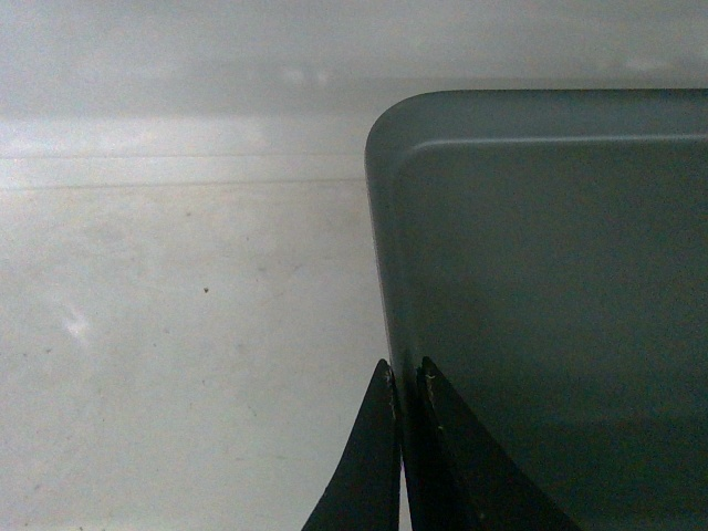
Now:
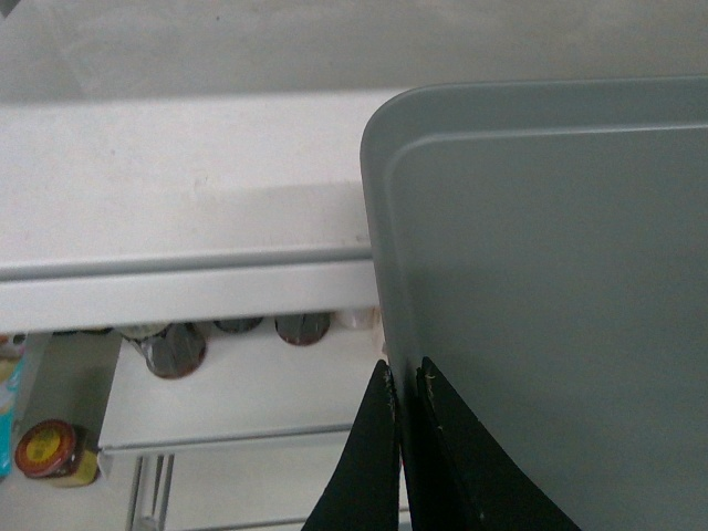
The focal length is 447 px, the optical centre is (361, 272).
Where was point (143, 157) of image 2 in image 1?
out of view
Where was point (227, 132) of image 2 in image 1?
out of view
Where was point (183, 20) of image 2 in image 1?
[143, 295]
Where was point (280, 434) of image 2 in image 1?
out of view
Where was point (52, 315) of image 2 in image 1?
out of view
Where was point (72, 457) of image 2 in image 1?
out of view
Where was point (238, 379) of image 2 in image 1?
out of view
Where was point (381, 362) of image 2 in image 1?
on the gripper
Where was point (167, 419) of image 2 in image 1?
out of view
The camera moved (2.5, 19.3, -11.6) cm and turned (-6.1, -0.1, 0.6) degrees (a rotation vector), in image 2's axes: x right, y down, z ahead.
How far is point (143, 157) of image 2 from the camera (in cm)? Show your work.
Same point in image 1: out of view, so can't triangulate
Depth by eye ≈ 25.5 cm
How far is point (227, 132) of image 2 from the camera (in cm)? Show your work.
Same point in image 1: out of view, so can't triangulate
Depth by eye ≈ 27.1 cm
